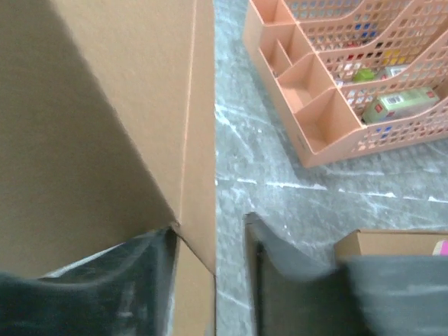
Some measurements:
If only the pink book can be moved, which way, left or right, should it go in the camera image to line up with the gripper? Answer: Left
Moving the pink book the least distance sideways to touch a side border, which border, right or left, would it touch? Answer: Right
